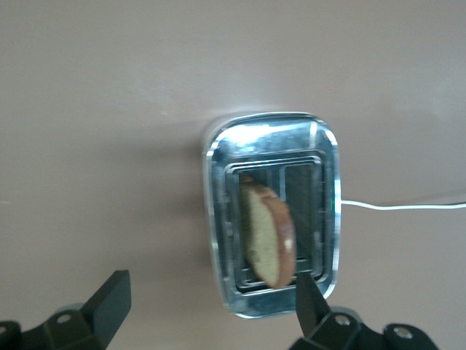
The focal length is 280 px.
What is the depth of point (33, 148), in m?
0.44
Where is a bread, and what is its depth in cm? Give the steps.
Position in the image: (269, 240)
Opposite edges: (267, 187), (270, 286)
Apparent size = √((270 - 267)² + (286 - 187)²) = 99 px
Real size ≈ 10.7 cm
Depth = focal length · real size / apparent size = 280 · 10.7 / 99 = 30.3 cm
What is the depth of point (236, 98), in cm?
47.1
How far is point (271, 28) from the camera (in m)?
0.46
